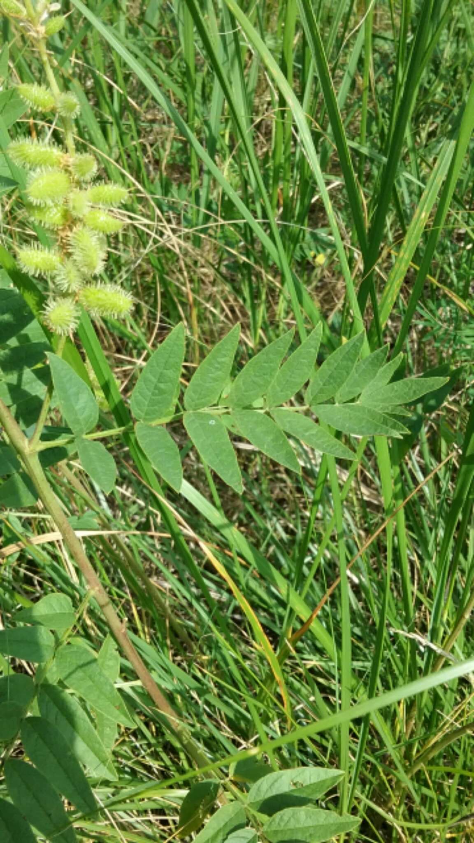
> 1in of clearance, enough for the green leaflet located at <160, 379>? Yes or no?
yes
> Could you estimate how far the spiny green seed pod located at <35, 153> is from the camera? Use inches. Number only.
15.3
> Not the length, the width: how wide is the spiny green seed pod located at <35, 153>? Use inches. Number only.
0.3
